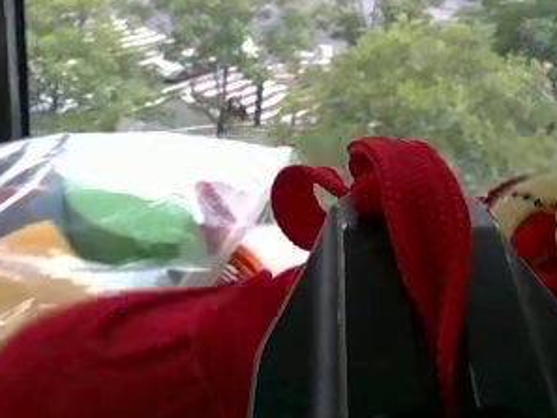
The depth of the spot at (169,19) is 975 mm.
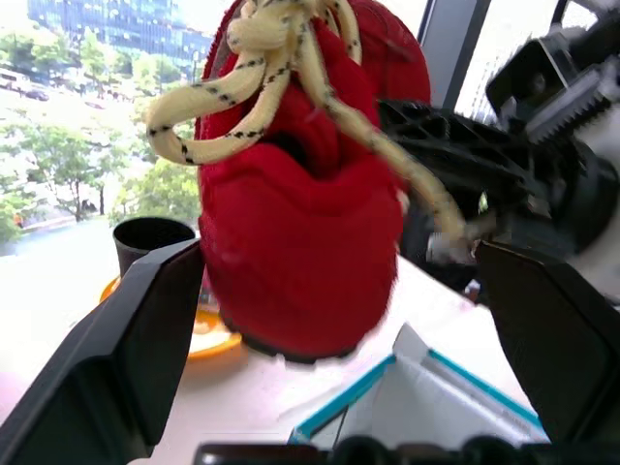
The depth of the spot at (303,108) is 82 mm.
